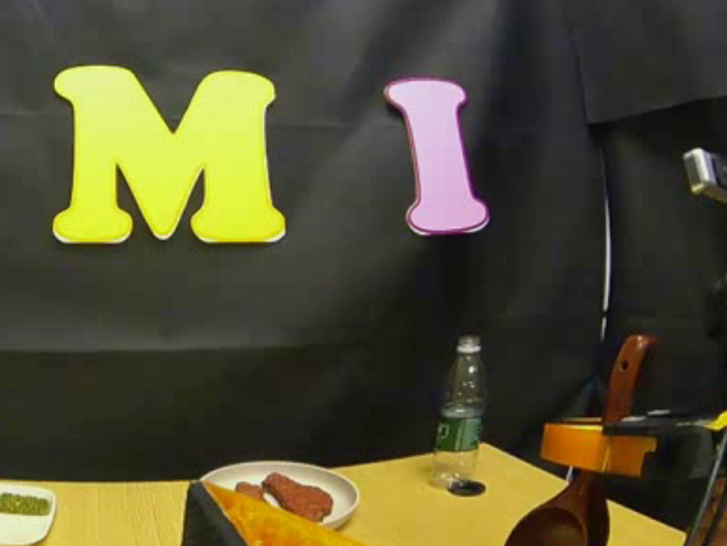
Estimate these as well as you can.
sensor-to-plastic bottle at pixel column 459, row 412 distance:
0.718 m
the spot at column 471, row 446 range from camera:
0.730 m
the spot at column 80, row 469 distance from lens:
0.743 m
farthest of the spot at column 34, row 335 and the spot at column 46, row 501:
the spot at column 34, row 335
